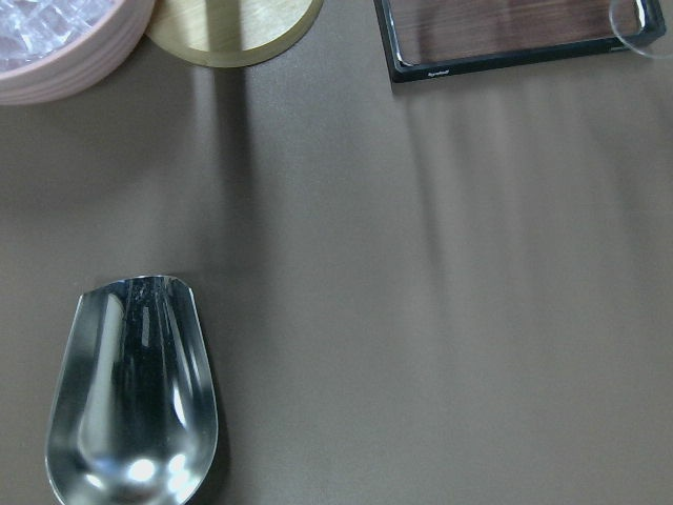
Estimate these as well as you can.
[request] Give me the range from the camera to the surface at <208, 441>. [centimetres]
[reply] 29.9 cm
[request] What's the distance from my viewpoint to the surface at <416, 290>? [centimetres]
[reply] 34.3 cm
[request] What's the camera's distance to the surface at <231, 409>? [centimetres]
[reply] 32.3 cm
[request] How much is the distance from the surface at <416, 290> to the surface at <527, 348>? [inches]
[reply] 3.5 in
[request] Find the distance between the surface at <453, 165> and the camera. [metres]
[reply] 0.357 m
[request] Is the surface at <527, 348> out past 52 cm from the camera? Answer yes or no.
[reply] no
